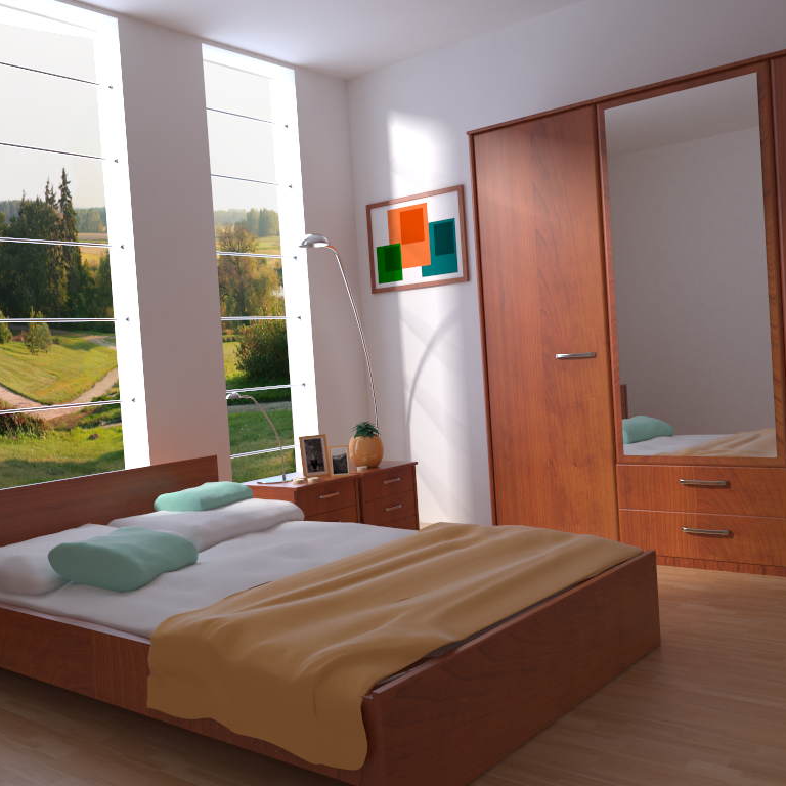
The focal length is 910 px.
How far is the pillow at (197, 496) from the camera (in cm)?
375.8
